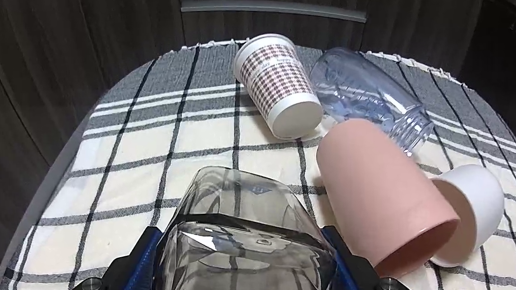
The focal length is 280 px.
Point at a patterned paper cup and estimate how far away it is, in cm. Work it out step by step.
Position in the image: (266, 66)
Opposite edges: (252, 98), (306, 74)
Apparent span = √((306 − 252)² + (98 − 74)²) = 59 px
Physical span ≈ 5.7 cm
Distance from the camera = focal length × physical span ÷ apparent span = 280 × 5.7 ÷ 59 = 27.1 cm
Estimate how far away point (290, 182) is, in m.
0.23
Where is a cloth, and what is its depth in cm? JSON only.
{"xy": [176, 117], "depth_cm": 29.1}
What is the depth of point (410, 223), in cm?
12.1
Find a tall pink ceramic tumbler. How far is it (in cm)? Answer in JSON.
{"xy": [394, 219], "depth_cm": 12.9}
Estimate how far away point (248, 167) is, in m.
0.24
